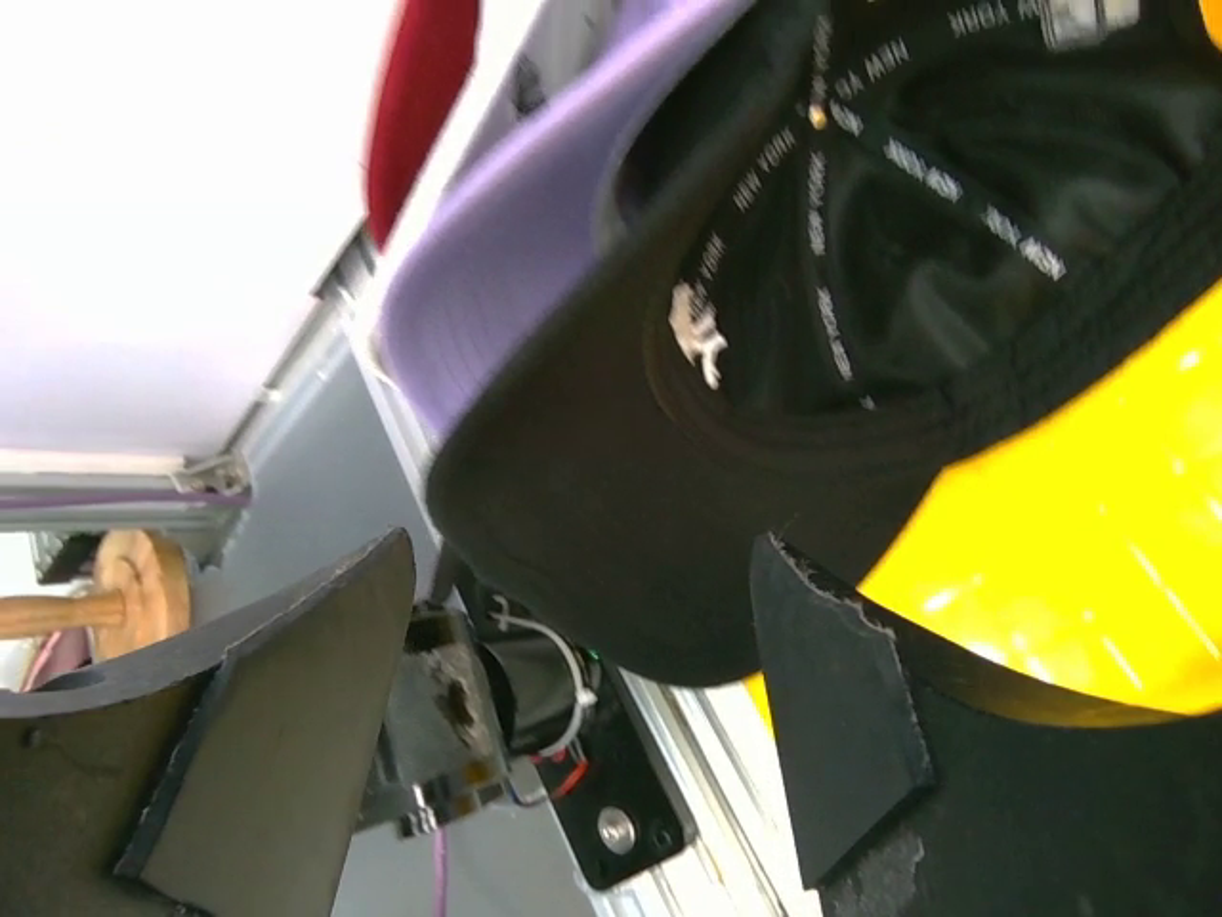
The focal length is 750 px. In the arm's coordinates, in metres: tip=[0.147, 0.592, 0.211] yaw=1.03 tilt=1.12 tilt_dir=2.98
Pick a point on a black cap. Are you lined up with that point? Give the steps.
Black cap: at (631, 518)
Spot straight below the gripper: (849, 552)
Offset right in the image ≈ -0.040 m
Offset up in the image ≈ 0.011 m
Image right, in the arm's axes = (cos(yaw), sin(yaw)) = (cos(1.03), sin(1.03)) = (0.515, 0.857)
Image up, in the arm's axes = (-sin(yaw), cos(yaw)) = (-0.857, 0.515)
Move = offset right · image right + offset up · image up = -0.040 · (0.515, 0.857) + 0.011 · (-0.857, 0.515) = (-0.030, -0.029) m
Goal = tip + move = (0.147, 0.592) + (-0.030, -0.029) = (0.117, 0.563) m
Distance to move = √((-0.030)² + (-0.029)²) = 0.042 m
Lined up (within 0.02 m)? 0.042 ≥ 0.02, so no
